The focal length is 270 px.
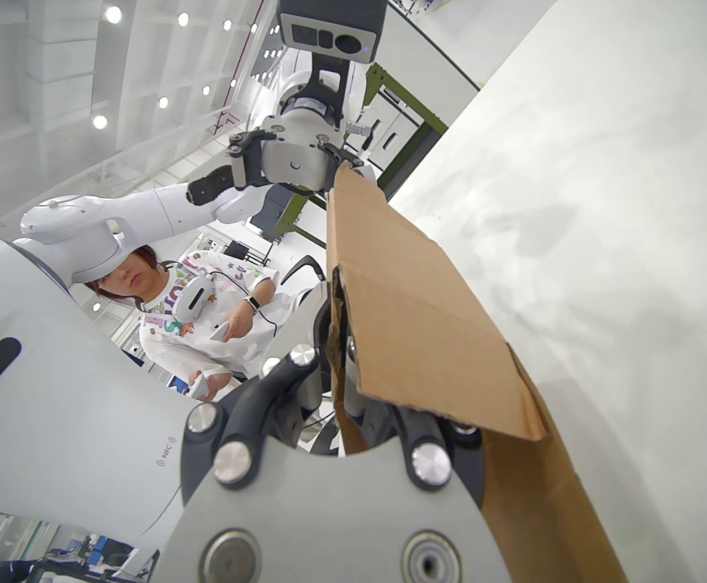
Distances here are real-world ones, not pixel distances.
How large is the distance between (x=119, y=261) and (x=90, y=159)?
197.69 inches

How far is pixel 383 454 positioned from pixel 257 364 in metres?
0.841

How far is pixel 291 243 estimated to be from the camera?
3.962 meters

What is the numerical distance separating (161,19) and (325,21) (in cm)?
556.5

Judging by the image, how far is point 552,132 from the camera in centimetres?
27.0

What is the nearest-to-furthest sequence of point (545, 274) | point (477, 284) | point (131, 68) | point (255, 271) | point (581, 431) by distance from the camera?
point (581, 431) → point (545, 274) → point (477, 284) → point (255, 271) → point (131, 68)

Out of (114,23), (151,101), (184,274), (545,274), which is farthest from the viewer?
(151,101)

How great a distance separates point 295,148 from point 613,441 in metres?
0.289

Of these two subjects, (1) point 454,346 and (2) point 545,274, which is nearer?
(1) point 454,346

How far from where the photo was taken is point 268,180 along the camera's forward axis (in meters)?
0.239

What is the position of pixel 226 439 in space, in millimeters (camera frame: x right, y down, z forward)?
(-29, 38, 60)

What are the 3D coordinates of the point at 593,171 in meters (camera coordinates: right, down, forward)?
(0.209, -0.091, 0.213)

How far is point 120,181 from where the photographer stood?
13.435 feet

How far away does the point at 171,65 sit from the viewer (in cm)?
398.9

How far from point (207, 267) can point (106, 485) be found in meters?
0.652

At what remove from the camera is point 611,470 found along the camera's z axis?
128 mm

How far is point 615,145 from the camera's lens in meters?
0.202

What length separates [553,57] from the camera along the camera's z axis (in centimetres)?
31.0

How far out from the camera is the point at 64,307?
1.012 feet

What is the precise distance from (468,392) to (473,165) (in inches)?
15.04

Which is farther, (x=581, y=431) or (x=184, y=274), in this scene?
(x=184, y=274)

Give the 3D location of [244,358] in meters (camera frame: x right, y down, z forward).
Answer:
(-0.328, 0.253, 0.809)
